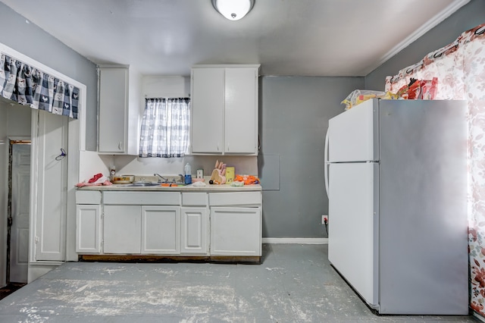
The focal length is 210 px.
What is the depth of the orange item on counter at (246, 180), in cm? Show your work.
Edge pixels: (234, 179), (259, 180)
Actual size ≈ 31.9 cm
Size in pixels = sqrt((259 - 234)^2 + (180 - 179)^2) = 25 px
Depth = focal length * actual size / size in pixels = 210 * 31.9 / 25 = 268.0 cm
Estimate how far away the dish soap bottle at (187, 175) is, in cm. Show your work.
Edge pixels: (187, 162), (188, 184)
Actual size ≈ 28.4 cm
Size in pixels = sqrt((188 - 187)^2 + (184 - 162)^2) = 22 px
Depth = focal length * actual size / size in pixels = 210 * 28.4 / 22 = 271.1 cm
